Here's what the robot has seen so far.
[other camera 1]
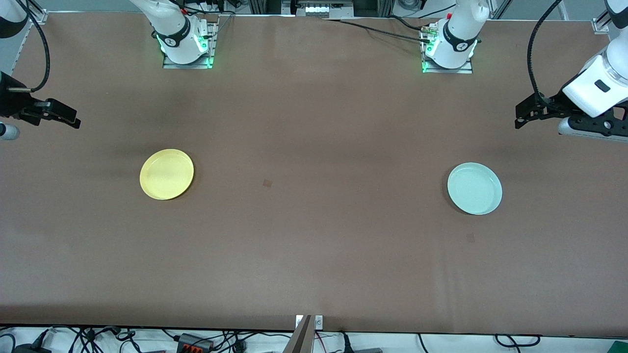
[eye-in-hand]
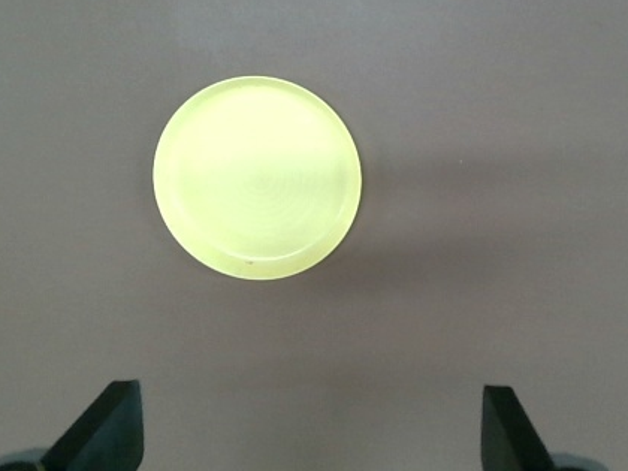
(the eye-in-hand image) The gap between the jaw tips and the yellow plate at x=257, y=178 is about 38.1 centimeters.
